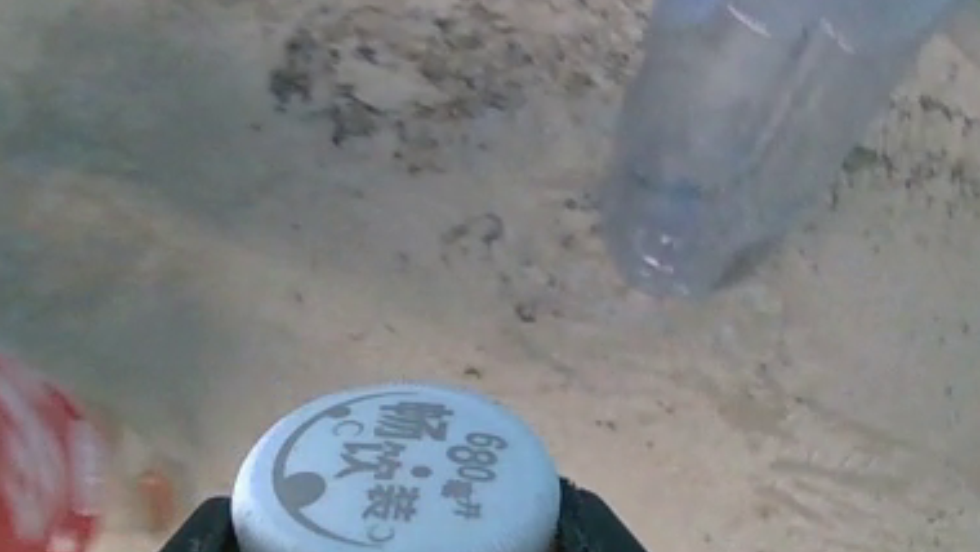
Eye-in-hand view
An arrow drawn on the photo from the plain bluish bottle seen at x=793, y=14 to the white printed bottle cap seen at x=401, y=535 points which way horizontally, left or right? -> left
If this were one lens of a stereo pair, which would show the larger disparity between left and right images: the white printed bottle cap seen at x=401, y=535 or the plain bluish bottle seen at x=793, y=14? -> the white printed bottle cap
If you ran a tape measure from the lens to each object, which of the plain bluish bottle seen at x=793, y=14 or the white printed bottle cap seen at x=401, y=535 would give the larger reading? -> the plain bluish bottle
